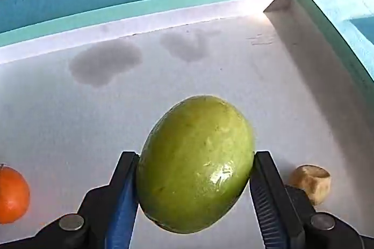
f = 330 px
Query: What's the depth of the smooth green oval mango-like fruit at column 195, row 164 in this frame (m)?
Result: I'd estimate 0.099 metres.
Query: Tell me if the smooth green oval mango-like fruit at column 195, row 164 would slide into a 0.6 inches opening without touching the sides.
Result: no
